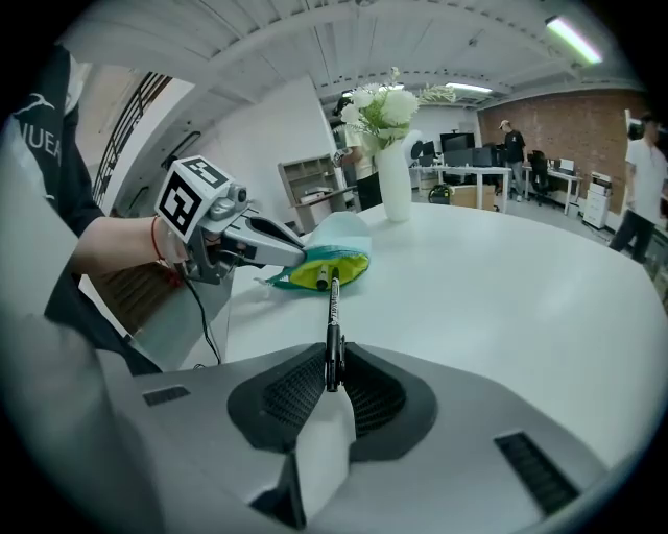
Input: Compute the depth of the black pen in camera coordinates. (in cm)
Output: 13
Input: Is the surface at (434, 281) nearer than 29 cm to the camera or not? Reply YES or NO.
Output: YES
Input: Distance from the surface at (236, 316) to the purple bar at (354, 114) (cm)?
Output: No purple bar visible
